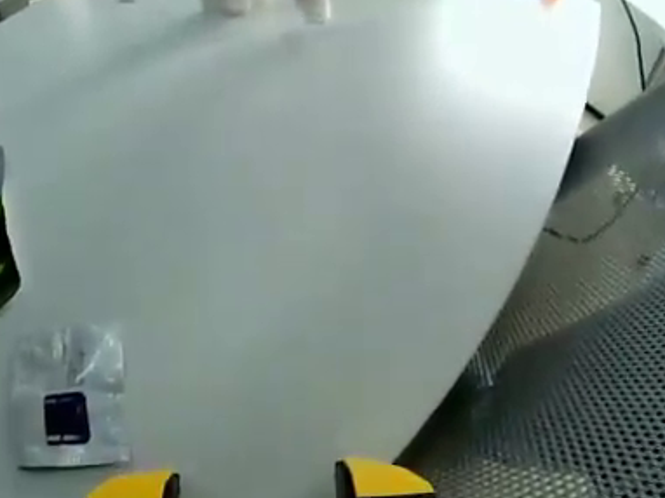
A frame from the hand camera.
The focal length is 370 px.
<question>Order the spot at [349, 493] and the spot at [281, 180] by distance to the camera: which is closest?</question>
<answer>For the spot at [349, 493] versus the spot at [281, 180], closer to the camera is the spot at [349, 493].</answer>
<question>the depth at the spot at [140, 168]?</question>
<answer>The spot at [140, 168] sits 18.8 cm from the camera.</answer>
<question>Guess how far the table at pixel [270, 194] is from the lens.</question>
<answer>The z-distance from the camera to the table at pixel [270, 194] is 18.1 cm.</answer>
<question>which is deeper the spot at [25, 300] or the spot at [131, 164]</question>
<answer>Ranking the spot at [25, 300] and the spot at [131, 164] by depth, the farther comes out as the spot at [131, 164].</answer>
